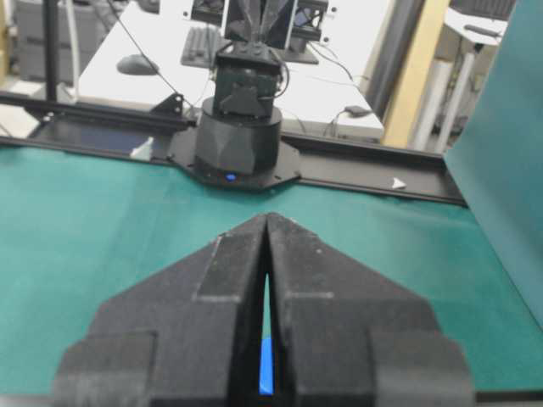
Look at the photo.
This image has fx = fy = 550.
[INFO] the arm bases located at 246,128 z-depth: 72 cm
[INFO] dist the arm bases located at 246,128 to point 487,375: 40 cm
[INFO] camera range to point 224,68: 68 cm
